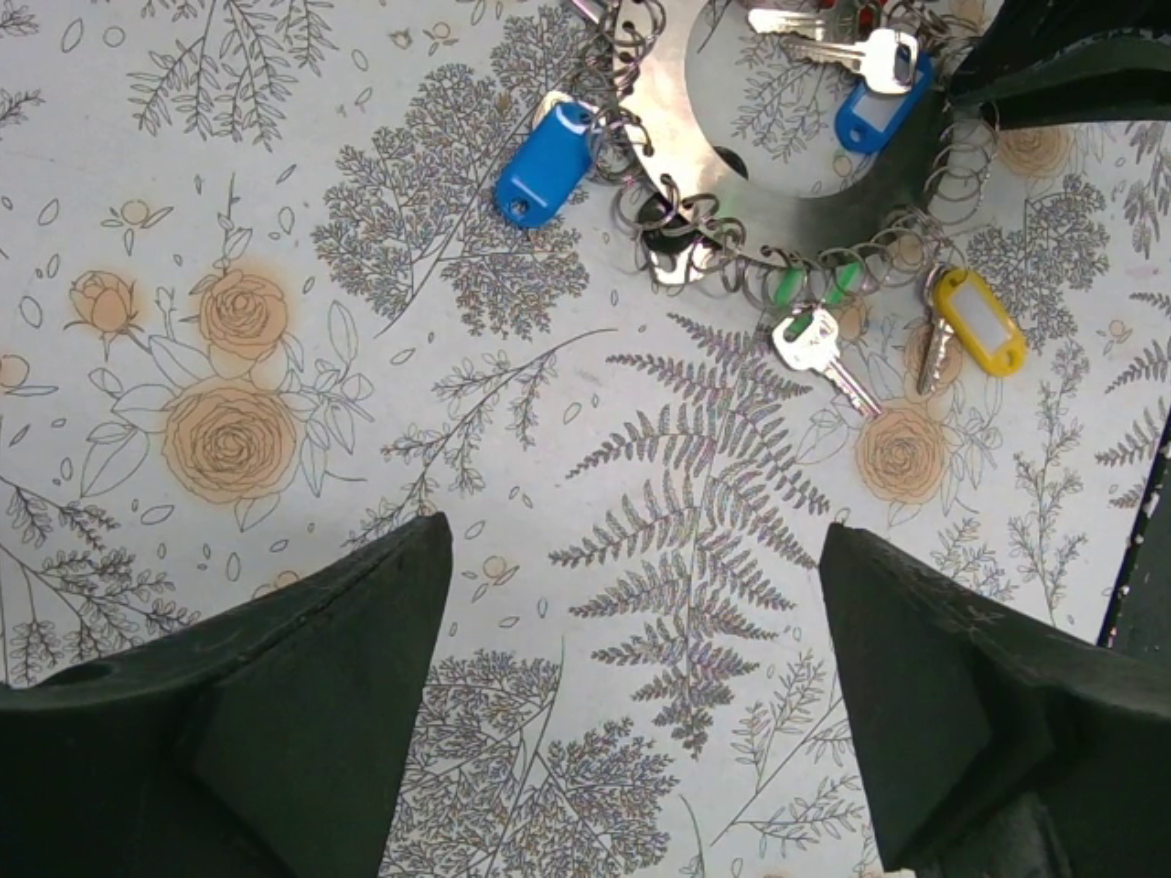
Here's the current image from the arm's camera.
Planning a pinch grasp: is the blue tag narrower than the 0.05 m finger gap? yep
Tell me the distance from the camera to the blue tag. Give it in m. ~0.268 m
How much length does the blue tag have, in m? ~0.047 m
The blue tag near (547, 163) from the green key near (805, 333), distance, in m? ~0.109 m
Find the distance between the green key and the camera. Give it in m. ~0.287 m
